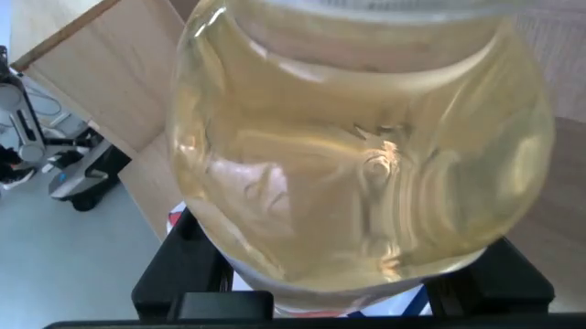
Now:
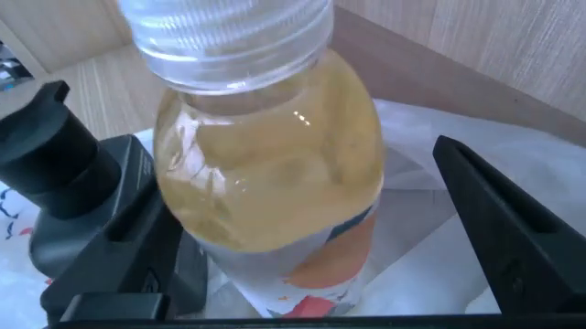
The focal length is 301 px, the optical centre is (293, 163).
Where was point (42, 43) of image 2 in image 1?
[131, 138]
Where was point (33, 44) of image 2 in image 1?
[126, 140]
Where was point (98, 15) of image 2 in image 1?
[156, 110]
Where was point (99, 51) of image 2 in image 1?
[160, 130]
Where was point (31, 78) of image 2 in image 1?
[130, 160]
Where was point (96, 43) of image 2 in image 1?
[158, 126]
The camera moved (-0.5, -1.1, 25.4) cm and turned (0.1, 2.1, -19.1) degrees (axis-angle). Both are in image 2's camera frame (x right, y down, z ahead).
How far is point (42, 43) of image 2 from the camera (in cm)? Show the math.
In image 1: (131, 138)
Lens distortion: small
Without the rotation = (131, 138) rotated by (-0.1, -2.1, 19.1) degrees = (134, 84)
Parallax in x = 134 - 42 = 92 px
Pixels from centre = 134 - 293 = -159 px
Depth = (focal length * move right - pixels from centre * move ahead) / parallax = (301 * (-0.5) - (-159) * 25.4) / 92 = (-150.5 - (-4038.6)) / 92 = 3888.1 / 92 = 42.3 cm
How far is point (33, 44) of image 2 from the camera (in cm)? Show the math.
In image 1: (126, 140)
Lens distortion: small
Without the rotation = (126, 140) rotated by (-0.1, -2.1, 19.1) degrees = (129, 84)
Parallax in x = 129 - 33 = 96 px
Pixels from centre = 129 - 293 = -164 px
Depth = (focal length * move right - pixels from centre * move ahead) / parallax = (301 * (-0.5) - (-164) * 25.4) / 96 = (-150.5 - (-4165.6)) / 96 = 4015.1 / 96 = 41.8 cm
